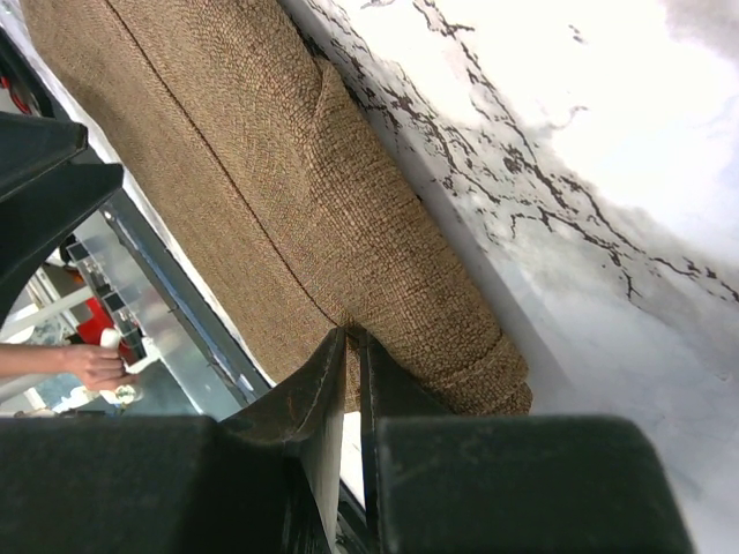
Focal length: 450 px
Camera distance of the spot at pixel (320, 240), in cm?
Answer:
11.7
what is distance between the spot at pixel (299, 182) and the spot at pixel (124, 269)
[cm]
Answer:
54.7
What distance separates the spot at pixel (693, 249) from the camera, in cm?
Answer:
6.6
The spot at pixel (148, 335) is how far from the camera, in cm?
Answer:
78.0
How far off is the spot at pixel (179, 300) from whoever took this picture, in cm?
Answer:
40.0
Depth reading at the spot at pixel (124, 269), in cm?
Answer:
57.0
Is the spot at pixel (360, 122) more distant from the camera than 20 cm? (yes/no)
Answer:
No
